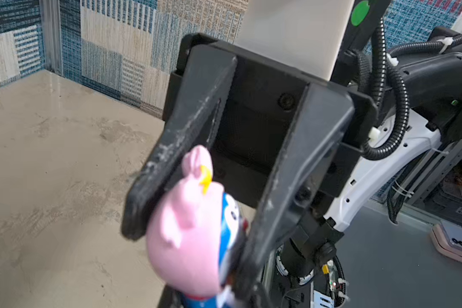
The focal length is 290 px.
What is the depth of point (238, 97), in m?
0.134
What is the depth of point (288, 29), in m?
0.130
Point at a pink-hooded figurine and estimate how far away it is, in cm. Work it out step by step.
Position in the image: (197, 226)
Endpoints: (158, 274), (247, 225)
Span in pixels = sqrt((247 - 158)^2 + (274 - 225)^2) = 102 px
Real span: about 2.6 cm
Depth = focal length * real span / span in pixels = 290 * 2.6 / 102 = 7.4 cm
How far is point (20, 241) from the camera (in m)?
0.444
